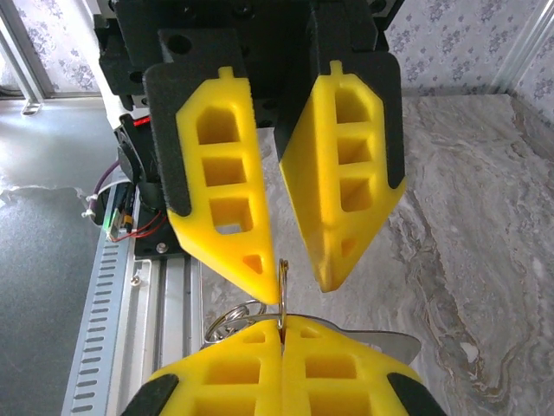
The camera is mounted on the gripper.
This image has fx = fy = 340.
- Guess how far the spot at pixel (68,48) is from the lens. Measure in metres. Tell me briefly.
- Somewhere near 0.604 meters.
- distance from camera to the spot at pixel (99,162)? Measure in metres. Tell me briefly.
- 0.536 meters from the camera.
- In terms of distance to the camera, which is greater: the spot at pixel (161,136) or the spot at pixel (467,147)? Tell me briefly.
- Looks like the spot at pixel (467,147).
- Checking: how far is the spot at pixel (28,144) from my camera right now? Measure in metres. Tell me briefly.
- 0.552 meters.
